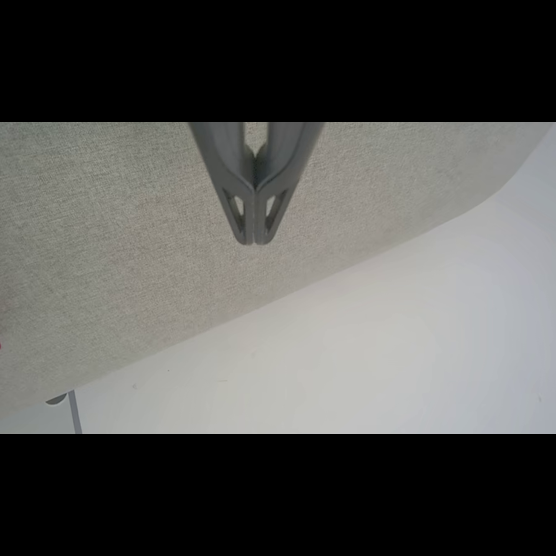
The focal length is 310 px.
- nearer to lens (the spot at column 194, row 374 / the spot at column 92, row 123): The spot at column 92, row 123
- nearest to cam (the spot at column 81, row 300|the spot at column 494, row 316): The spot at column 81, row 300
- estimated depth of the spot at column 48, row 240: 190 mm
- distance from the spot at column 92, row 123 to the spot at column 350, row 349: 582 mm
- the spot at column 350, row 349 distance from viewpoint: 633 mm
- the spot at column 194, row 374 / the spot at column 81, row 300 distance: 374 mm
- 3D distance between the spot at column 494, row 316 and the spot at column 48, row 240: 798 mm
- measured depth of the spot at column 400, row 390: 587 mm
